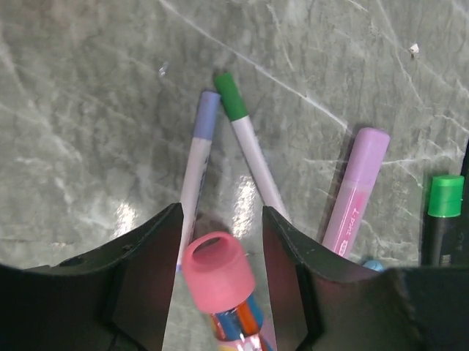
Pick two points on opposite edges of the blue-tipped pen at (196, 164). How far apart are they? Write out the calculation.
Real size: about 12.5 cm
Opposite edges: (177, 270), (211, 91)
Apparent size = sqrt((211 - 177)^2 + (270 - 91)^2) = 182 px
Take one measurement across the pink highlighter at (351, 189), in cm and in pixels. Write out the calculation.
Real size: about 2.2 cm
Opposite edges: (340, 186), (369, 196)
Apparent size = sqrt((369 - 340)^2 + (196 - 186)^2) = 31 px
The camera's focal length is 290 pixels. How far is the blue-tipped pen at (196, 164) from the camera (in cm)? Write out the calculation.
Depth = focal length * real size / apparent size = 290 * 12.5 / 182 = 19.9 cm
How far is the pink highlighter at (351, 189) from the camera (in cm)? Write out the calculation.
Depth = focal length * real size / apparent size = 290 * 2.2 / 31 = 20.6 cm
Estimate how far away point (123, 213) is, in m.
0.192
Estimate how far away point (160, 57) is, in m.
0.182
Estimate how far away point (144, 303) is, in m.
0.090
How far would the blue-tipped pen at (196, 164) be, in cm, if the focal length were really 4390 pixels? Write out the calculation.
Depth = focal length * real size / apparent size = 4390 * 12.5 / 182 = 301.5 cm
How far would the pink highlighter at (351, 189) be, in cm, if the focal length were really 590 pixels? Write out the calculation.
Depth = focal length * real size / apparent size = 590 * 2.2 / 31 = 41.9 cm
